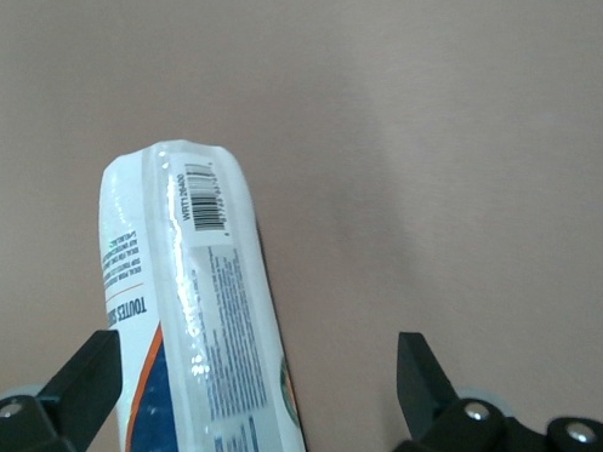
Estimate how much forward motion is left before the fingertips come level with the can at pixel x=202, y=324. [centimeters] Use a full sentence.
Measured along the approach axis, the fingertips are short of the can at pixel x=202, y=324 by 0.8 centimeters.
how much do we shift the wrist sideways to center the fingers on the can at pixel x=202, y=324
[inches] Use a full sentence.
To be in line with the can at pixel x=202, y=324, the fingertips should slide 0.8 inches to the left.
